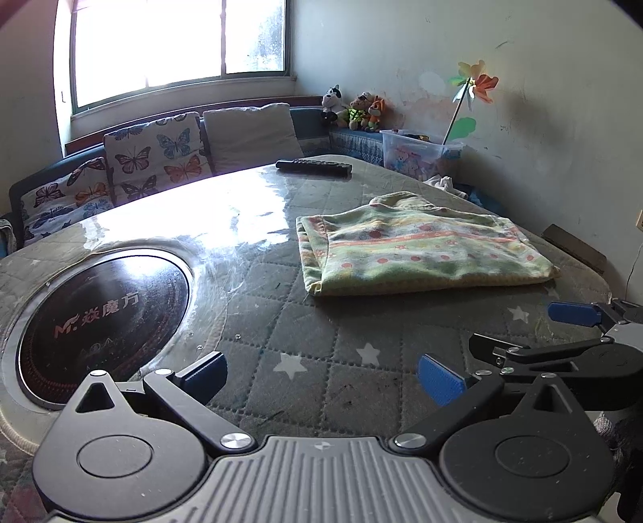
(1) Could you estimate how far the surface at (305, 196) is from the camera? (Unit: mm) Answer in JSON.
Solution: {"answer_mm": 494}
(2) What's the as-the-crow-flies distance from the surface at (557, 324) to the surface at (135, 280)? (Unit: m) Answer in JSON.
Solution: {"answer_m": 0.468}
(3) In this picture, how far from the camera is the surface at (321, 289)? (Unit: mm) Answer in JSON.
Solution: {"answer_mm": 258}
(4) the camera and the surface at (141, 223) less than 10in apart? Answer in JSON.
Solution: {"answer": false}
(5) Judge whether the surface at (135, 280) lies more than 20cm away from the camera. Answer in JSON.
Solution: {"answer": true}
